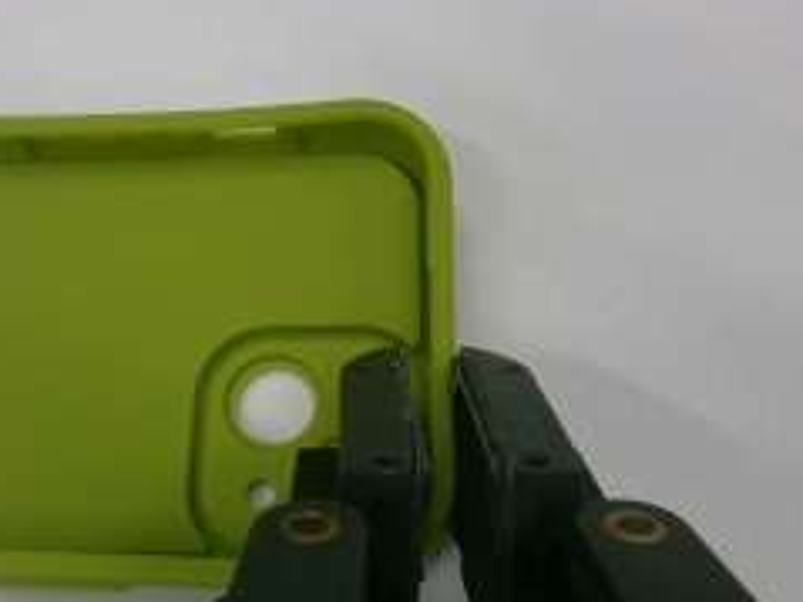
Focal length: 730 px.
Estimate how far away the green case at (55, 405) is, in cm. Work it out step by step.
True size ≈ 6.5 cm
Edge pixels: (55, 119), (55, 583)
Size in pixels = 583 − 119 = 464 px
Distance = focal length × true size ÷ size in pixels = 730 × 6.5 ÷ 464 = 10.2 cm
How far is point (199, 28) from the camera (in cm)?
14.4
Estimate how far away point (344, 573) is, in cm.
6.1
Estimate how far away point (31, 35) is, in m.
0.146
